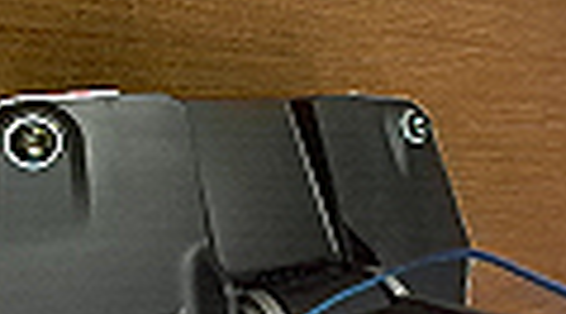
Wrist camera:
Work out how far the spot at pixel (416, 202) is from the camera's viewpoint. 67.1 centimeters.
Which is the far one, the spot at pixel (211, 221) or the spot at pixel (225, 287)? The spot at pixel (211, 221).
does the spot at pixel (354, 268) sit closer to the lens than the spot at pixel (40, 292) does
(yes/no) No.
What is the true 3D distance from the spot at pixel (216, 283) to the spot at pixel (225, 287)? 1.7 centimeters.
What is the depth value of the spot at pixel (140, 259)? 45.3 centimeters.
